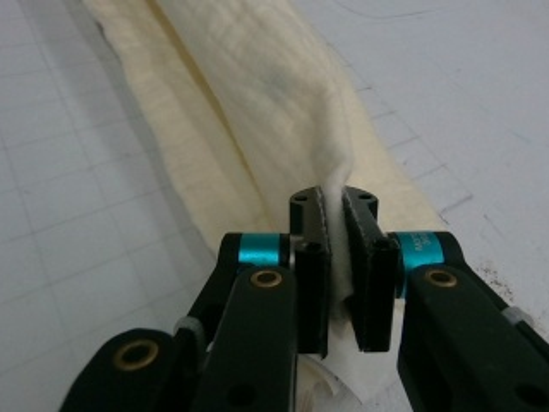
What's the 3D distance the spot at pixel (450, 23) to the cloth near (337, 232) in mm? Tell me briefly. ~243 millimetres
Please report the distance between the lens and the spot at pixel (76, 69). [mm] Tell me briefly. It's about 168 millimetres away.
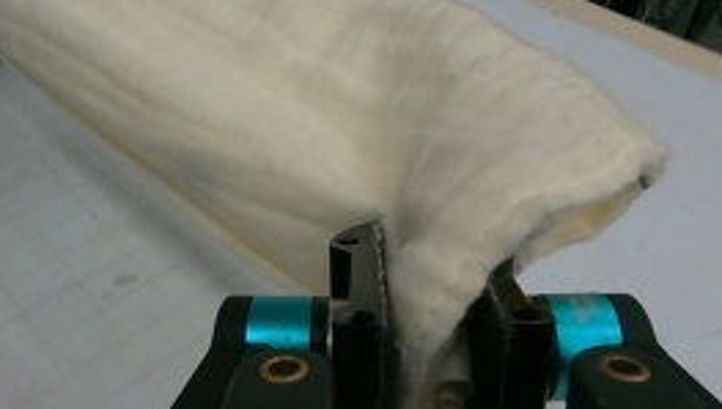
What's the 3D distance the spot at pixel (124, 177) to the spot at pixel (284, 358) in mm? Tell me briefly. ~256 millimetres
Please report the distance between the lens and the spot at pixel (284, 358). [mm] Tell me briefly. It's about 68 millimetres away.
